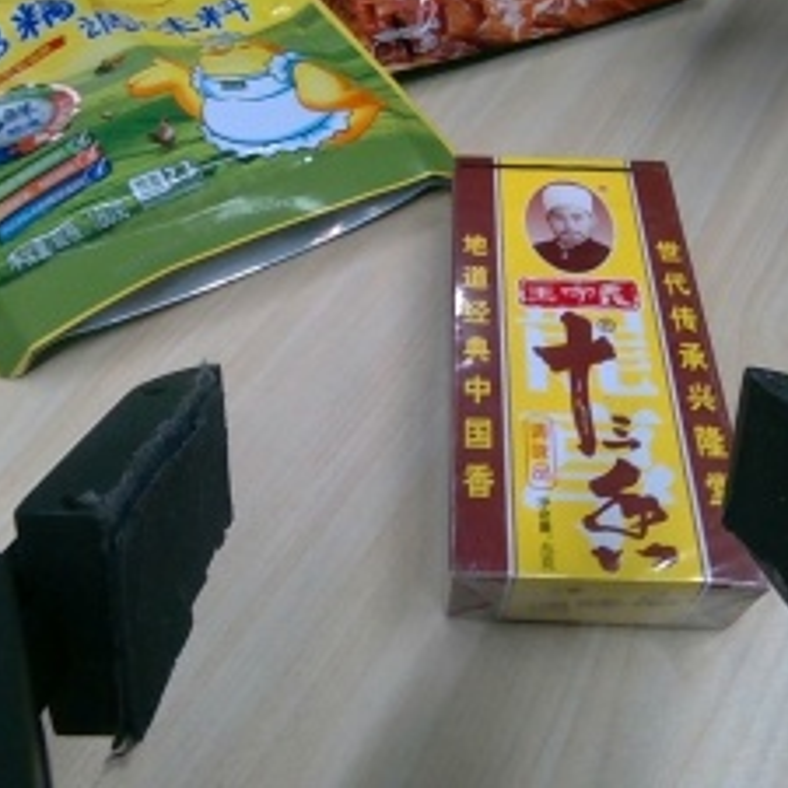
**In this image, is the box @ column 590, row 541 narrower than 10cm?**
Yes

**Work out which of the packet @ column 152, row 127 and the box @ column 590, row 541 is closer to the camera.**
The box

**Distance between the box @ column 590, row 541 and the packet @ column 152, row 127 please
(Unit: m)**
0.16m

